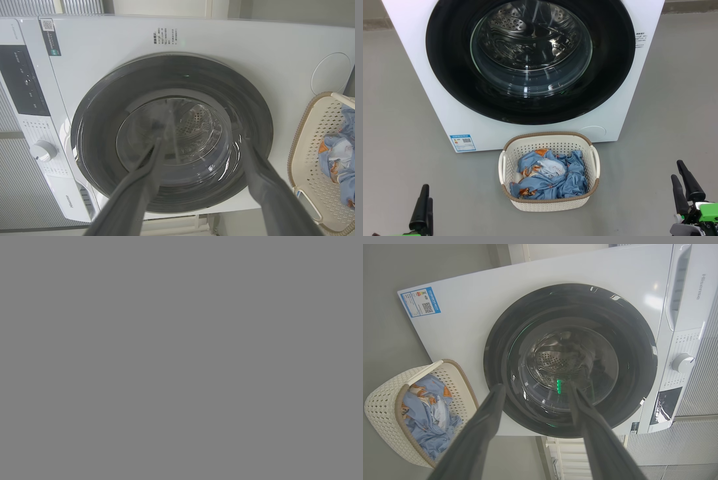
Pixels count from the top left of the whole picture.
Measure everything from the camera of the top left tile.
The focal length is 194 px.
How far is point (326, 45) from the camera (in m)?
0.419
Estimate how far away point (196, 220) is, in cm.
174.5
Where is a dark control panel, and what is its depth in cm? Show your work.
Location: (19, 80)
Opposite edges: (8, 45), (35, 115)
Size in the image = √((35 - 8)² + (115 - 45)²) = 75 px
Physical size ≈ 14.7 cm
Distance = focal length · physical size / size in the image = 194 · 14.7 / 75 = 38.0 cm
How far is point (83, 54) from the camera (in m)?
0.366
